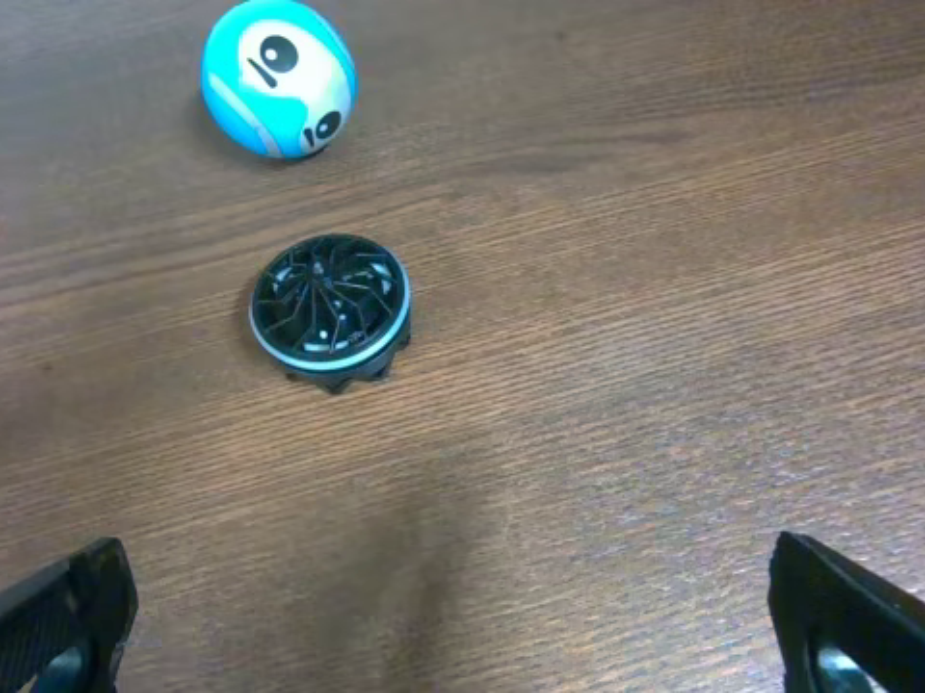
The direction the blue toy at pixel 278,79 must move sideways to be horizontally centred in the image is right.
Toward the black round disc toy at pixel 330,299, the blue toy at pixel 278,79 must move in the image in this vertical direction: down.
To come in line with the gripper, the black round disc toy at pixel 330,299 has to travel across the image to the right.
